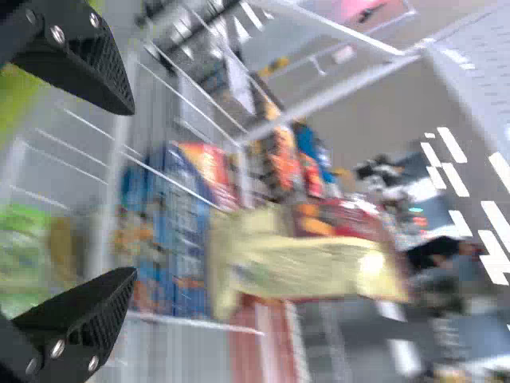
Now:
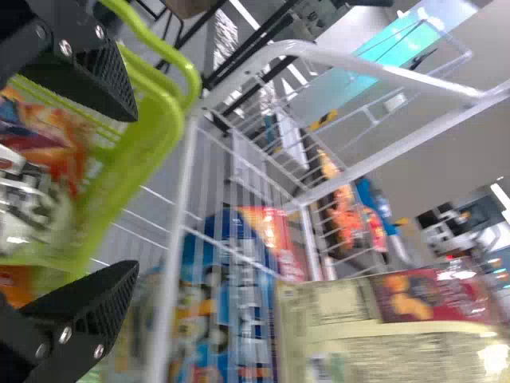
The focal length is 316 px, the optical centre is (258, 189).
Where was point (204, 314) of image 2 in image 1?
[142, 237]
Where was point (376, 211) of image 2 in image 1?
[316, 160]
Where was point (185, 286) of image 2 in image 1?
[125, 213]
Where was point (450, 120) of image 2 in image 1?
[373, 73]
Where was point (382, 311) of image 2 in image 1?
[296, 231]
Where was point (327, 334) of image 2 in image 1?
[249, 248]
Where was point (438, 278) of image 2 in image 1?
[342, 206]
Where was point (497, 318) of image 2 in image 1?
[383, 238]
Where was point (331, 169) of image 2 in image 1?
[274, 114]
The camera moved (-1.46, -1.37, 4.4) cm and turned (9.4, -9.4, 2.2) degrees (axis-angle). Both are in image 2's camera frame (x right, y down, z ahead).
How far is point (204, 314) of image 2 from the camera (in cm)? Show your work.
Same point in image 1: (142, 237)
Lens distortion: small
Corrected for the turn = (142, 237) rotated by (-9.4, 9.4, -2.2) degrees = (198, 292)
Shift in y = 292 - 314 = -22 px
Pixels from centre = 292 - 189 = 103 px
Depth = (focal length * move down - pixels from centre * move ahead) / shift = (316 * (-1.37) - 103 * 4.4) / (-22) = (-432.92 - 453.2) / (-22) = -886.12 / (-22) = 40.3 cm
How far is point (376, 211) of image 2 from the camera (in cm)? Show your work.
Same point in image 1: (316, 160)
Lens distortion: small
Corrected for the turn = (316, 160) rotated by (-9.4, 9.4, -2.2) degrees = (371, 209)
Shift in x = 371 - 376 = -5 px, too small to triangulate
Depth by eye ≈ 162.1 cm
